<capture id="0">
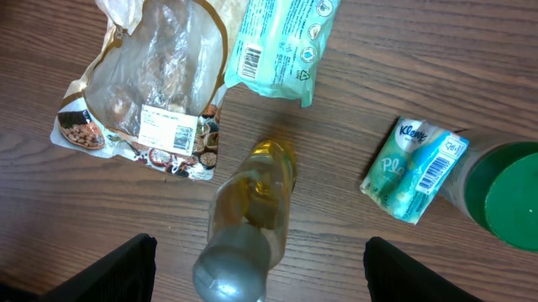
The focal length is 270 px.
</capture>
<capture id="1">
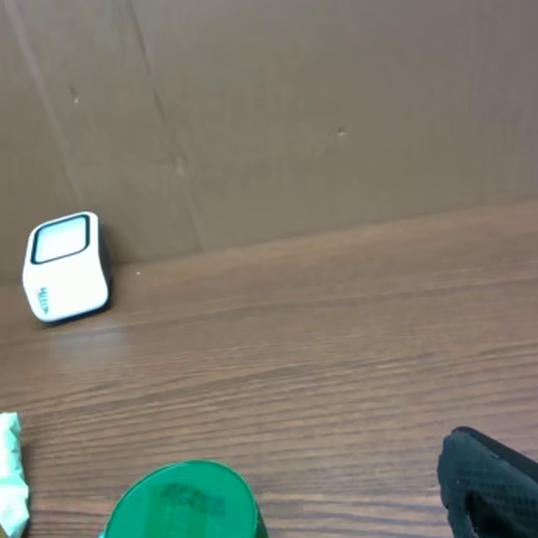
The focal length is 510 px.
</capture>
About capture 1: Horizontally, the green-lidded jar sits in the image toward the left.
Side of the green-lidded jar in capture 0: right.
